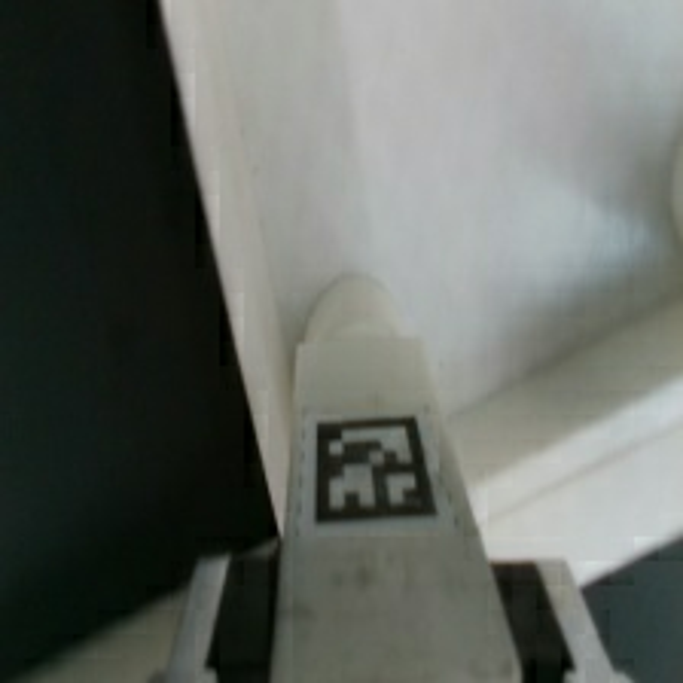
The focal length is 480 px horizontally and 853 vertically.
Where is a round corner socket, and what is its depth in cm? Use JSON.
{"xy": [355, 303], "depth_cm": 13.3}
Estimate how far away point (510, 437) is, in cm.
13.3
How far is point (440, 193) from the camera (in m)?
0.138
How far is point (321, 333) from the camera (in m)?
0.133
